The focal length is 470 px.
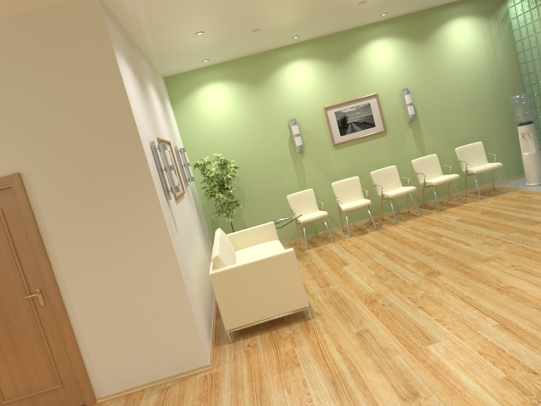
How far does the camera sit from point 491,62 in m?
8.39

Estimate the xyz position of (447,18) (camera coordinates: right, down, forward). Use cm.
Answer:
(312, -324, 824)

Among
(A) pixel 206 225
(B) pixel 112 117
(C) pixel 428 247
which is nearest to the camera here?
(B) pixel 112 117

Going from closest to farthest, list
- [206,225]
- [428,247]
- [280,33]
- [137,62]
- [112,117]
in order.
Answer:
[112,117] → [137,62] → [428,247] → [280,33] → [206,225]

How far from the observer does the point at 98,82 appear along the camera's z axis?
3.90 m

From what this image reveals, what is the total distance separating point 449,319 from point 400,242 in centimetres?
271

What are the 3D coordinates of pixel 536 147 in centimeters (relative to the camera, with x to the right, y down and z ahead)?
(434, -91, 764)

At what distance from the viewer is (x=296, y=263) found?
4.64 metres

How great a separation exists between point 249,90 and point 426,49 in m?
3.21

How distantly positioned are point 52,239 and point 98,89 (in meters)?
1.33

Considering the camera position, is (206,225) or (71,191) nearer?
(71,191)

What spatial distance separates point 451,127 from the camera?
8444mm

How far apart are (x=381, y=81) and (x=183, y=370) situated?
240 inches

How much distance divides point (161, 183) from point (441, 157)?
5.80m

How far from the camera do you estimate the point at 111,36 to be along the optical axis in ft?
13.0

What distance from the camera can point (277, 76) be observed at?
806 centimetres

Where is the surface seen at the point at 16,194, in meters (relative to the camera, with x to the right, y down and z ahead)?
(-2.12, -0.07, 3.91)

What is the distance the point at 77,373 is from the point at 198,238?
8.36 feet

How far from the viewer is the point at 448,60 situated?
831 centimetres

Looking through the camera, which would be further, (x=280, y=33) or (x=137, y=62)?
(x=280, y=33)

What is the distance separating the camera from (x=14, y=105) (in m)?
3.86

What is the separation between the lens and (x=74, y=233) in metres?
4.00

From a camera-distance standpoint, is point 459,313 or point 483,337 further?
point 459,313
